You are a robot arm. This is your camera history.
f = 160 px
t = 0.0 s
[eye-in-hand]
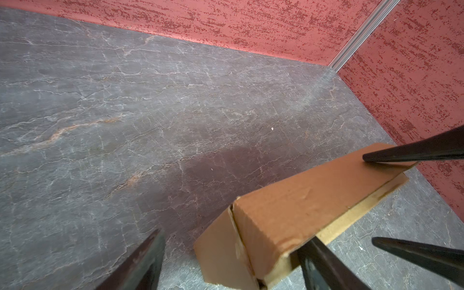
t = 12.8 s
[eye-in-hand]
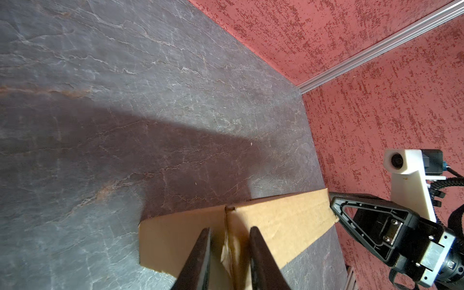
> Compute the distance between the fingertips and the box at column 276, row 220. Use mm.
45
